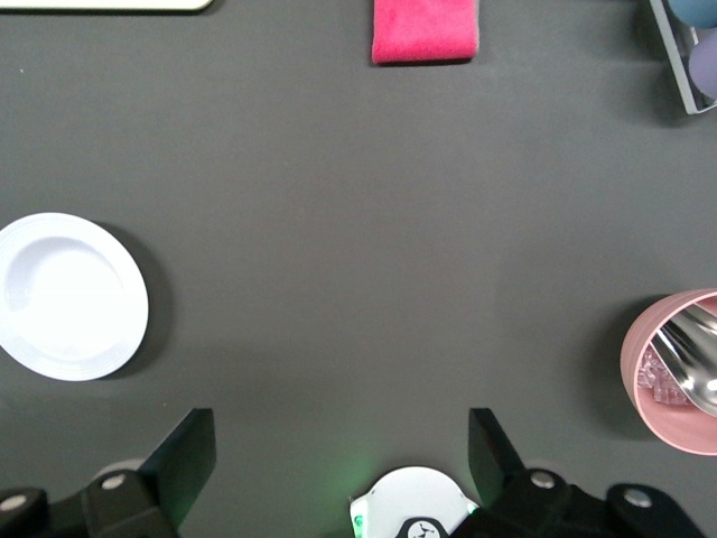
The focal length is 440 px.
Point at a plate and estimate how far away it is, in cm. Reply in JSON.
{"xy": [73, 299], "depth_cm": 57.2}
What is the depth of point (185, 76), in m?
0.522
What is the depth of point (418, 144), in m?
0.528
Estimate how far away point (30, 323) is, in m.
0.568
